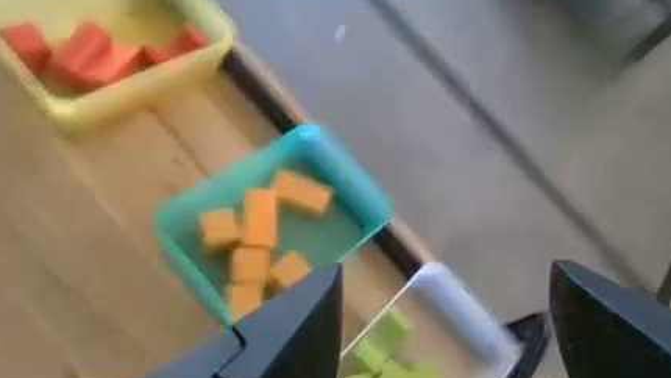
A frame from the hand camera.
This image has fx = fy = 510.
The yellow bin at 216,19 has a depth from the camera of 1.8 feet.
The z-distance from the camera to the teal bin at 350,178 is 1.7 feet.
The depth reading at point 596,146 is 7.3 feet.
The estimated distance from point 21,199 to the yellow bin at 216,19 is 0.8 feet.
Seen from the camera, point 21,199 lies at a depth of 1.5 feet.
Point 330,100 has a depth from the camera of 5.9 feet.
